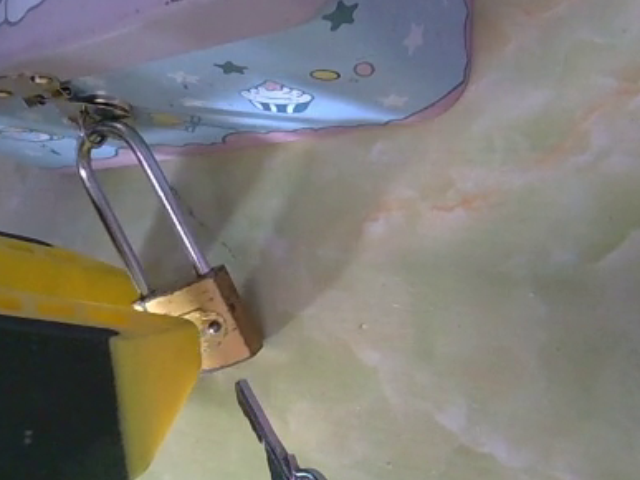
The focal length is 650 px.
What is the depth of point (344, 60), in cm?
13.0
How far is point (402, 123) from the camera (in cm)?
16.5
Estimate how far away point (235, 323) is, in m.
0.17
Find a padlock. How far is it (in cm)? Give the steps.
Position in the image: (209, 300)
Edge pixels: (83, 133), (230, 365)
Apparent size = √((230 − 83)² + (365 − 133)²) = 275 px
True size ≈ 7.2 cm
Depth = focal length × true size / apparent size = 650 × 7.2 / 275 = 17.0 cm
